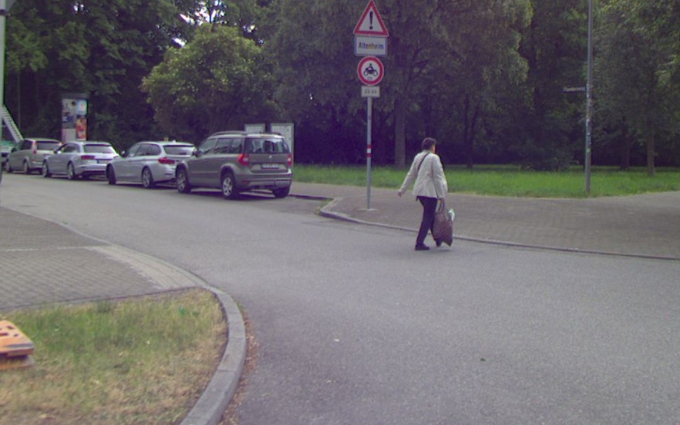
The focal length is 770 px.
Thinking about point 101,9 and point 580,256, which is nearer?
point 580,256

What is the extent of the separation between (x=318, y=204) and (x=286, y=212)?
1851 millimetres

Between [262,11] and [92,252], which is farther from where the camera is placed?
[262,11]

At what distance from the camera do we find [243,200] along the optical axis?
60.6ft

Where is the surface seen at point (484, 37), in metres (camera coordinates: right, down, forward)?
(6.53, -7.66, 34.65)

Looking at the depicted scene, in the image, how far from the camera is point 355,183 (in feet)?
76.3

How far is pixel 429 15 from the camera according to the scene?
31.8 meters

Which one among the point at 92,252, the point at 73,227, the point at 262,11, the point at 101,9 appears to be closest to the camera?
the point at 92,252

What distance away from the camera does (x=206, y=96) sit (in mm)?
36735

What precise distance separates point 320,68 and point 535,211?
18.7 meters

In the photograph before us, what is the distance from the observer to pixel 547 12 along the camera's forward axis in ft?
138

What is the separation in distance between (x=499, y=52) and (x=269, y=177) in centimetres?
1891

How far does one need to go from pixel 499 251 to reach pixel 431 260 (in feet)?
5.08

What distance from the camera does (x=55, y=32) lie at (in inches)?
1735

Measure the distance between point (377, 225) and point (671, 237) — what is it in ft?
16.2

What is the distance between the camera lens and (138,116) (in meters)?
49.6

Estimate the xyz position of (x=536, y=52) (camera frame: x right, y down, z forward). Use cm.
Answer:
(1071, -845, 4197)

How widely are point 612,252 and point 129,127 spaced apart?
4204 cm

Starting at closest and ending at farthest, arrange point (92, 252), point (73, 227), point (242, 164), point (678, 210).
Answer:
1. point (92, 252)
2. point (73, 227)
3. point (678, 210)
4. point (242, 164)

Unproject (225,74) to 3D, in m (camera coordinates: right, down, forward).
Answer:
(-5.61, -6.44, 36.59)

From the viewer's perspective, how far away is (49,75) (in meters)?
45.8

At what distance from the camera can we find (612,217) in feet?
50.5

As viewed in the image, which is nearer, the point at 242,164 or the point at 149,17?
the point at 242,164
